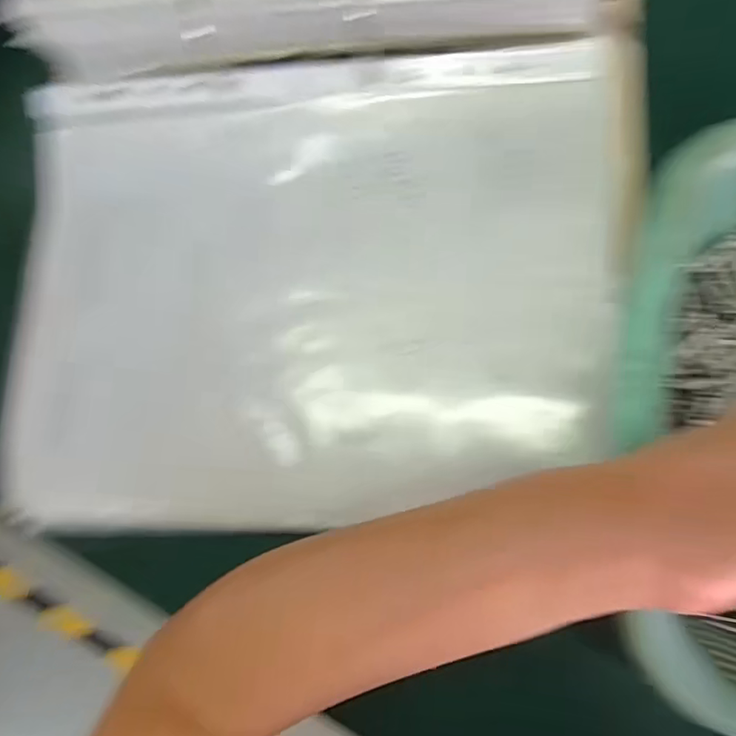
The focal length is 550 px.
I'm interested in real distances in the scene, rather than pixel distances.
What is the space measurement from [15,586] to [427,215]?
3.720 feet

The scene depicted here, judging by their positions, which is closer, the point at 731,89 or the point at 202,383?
the point at 202,383

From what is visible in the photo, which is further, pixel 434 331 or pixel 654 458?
pixel 434 331

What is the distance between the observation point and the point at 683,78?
19.07 inches

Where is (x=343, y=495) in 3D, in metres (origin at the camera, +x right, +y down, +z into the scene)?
(-0.010, 0.063, 0.271)

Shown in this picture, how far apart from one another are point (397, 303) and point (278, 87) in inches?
5.31

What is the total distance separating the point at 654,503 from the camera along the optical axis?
0.145 meters

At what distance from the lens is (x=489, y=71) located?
0.926ft

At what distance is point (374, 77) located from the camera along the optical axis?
0.299 m

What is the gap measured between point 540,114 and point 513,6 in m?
0.060

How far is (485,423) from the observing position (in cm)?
26.1

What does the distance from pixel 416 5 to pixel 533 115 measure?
78mm

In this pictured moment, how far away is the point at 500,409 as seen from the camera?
0.259 metres

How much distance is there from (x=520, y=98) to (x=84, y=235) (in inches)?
9.57

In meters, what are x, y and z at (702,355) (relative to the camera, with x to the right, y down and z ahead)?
(0.154, -0.006, 0.239)

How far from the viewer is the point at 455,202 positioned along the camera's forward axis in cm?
28.1

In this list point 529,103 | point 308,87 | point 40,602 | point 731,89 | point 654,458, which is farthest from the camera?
point 40,602

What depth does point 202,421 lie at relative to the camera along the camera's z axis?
29.1 cm

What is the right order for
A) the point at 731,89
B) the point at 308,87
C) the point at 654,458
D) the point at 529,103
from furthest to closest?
the point at 731,89, the point at 308,87, the point at 529,103, the point at 654,458

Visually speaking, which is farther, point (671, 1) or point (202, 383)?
point (671, 1)

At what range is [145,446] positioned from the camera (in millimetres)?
292

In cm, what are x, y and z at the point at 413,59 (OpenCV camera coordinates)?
(2.6, -16.0, 29.5)

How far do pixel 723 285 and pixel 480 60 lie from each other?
0.164m
